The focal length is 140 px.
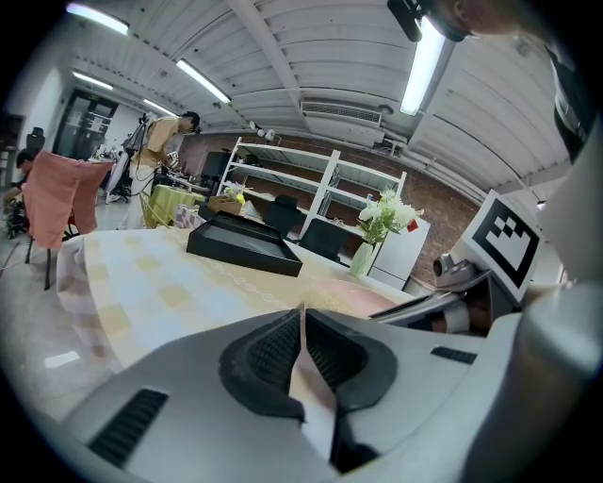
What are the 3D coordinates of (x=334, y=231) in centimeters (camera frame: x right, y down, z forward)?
(40.1, -11.2, 170.4)

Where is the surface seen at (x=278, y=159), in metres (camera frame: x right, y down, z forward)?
(-0.458, -1.636, 2.635)

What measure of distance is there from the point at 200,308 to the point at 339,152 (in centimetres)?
223.9

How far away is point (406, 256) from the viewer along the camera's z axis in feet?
5.291

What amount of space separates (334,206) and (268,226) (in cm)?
206.2

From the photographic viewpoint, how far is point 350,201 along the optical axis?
2004 mm

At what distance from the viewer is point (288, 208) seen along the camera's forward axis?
1.871 meters

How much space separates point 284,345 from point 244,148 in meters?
3.286

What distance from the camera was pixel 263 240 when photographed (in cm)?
44.3

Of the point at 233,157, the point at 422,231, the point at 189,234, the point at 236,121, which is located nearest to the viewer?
the point at 189,234

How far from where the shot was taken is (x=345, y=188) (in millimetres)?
2338

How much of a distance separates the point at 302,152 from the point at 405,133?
68.34 inches

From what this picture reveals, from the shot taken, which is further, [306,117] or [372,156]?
[372,156]

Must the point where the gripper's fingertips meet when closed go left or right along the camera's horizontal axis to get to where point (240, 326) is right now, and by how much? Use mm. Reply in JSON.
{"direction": "left", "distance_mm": 45}

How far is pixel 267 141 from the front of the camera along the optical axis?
2.334m

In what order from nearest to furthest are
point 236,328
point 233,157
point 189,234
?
point 236,328 → point 189,234 → point 233,157

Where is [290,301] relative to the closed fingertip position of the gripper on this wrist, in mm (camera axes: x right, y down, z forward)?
(-24, 39, 98)

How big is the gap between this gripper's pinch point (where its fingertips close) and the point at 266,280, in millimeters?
147

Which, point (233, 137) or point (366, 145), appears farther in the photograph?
point (233, 137)

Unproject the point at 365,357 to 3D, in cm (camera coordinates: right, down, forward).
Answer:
(2.9, 5.2, 5.0)

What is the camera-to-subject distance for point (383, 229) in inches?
15.51

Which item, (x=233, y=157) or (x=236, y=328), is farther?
(x=233, y=157)

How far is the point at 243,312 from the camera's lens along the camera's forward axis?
0.485ft

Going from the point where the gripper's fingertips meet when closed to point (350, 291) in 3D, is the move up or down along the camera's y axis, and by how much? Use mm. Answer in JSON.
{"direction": "down", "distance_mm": 50}

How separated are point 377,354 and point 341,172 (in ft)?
8.024

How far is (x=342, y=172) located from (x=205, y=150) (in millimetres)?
4062

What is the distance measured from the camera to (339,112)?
65.50 inches
